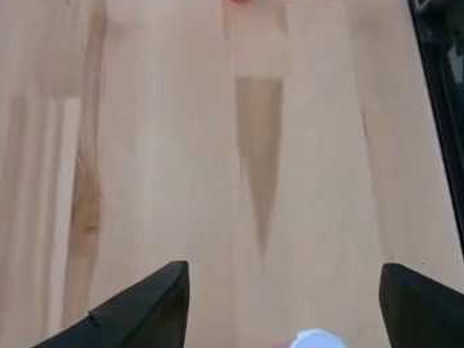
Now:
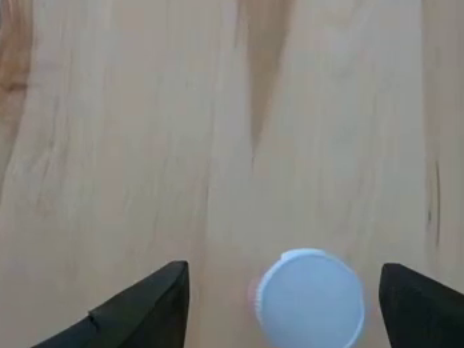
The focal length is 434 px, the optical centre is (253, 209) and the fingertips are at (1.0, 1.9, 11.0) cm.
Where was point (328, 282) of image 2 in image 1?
out of view
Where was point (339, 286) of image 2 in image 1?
out of view
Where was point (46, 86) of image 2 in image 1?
[111, 228]
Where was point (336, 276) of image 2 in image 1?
out of view
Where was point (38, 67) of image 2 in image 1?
[104, 214]
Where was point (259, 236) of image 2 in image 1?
[275, 323]
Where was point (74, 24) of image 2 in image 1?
[128, 180]
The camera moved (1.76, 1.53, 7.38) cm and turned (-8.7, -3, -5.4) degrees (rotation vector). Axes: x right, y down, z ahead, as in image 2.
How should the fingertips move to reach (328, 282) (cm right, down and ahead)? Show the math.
Match in image 1: out of view, so can't triangulate
Depth by eye ~ 10.8 cm
Right of the camera = (x - centre x) * depth / focal length = (328 - 253) * 10.8 / 434 = 1.9 cm
Down from the camera = (y - centre y) * depth / focal length = (282 - 209) * 10.8 / 434 = 1.8 cm
Offset = (right, down, depth) - fingertips = (1.9, 1.8, 10.8) - (1.0, 1.9, 11.0) = (0.9, -0.1, -0.2) cm
Between the fingers? yes
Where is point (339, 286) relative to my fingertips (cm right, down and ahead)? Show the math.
Match in image 1: out of view, so can't triangulate
Depth by eye ~ 10.8 cm
Right of the camera = (x - centre x) * depth / focal length = (339 - 253) * 10.8 / 434 = 2.1 cm
Down from the camera = (y - centre y) * depth / focal length = (286 - 209) * 10.8 / 434 = 1.9 cm
Offset = (right, down, depth) - fingertips = (2.1, 1.9, 10.8) - (1.0, 1.9, 11.0) = (1.1, 0.0, -0.2) cm
Between the fingers? yes
